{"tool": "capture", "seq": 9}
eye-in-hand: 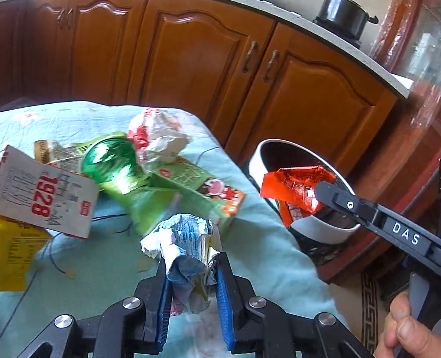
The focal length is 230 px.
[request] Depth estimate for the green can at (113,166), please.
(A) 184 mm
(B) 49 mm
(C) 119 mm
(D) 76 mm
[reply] (A)
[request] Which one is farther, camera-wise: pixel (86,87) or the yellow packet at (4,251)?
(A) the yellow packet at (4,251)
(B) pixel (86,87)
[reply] (B)
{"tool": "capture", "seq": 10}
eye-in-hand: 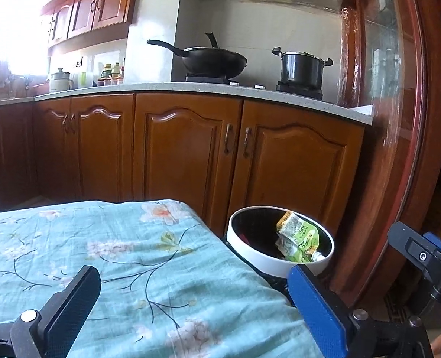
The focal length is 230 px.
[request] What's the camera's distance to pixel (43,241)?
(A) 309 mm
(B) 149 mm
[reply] (A)
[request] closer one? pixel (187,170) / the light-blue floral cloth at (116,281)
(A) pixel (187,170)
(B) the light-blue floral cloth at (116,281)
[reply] (B)
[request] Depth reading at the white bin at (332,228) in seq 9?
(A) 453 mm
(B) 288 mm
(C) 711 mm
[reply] (B)
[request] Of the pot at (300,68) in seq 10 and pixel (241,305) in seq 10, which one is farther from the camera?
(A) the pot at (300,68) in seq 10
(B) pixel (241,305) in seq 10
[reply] (A)
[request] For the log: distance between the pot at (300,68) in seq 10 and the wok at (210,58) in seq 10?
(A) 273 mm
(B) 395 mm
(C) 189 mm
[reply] (B)
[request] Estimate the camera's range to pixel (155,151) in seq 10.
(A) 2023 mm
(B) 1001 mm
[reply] (B)
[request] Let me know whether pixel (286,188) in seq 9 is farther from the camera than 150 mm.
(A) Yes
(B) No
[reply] (A)
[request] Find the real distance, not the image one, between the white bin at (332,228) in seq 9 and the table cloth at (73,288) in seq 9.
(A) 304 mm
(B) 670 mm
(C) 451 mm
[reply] (A)
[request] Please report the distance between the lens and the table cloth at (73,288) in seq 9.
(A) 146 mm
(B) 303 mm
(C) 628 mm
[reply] (A)
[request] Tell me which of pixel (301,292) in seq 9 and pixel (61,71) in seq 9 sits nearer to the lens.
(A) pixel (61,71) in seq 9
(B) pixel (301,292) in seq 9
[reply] (B)
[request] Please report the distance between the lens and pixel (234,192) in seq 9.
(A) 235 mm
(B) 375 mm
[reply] (A)
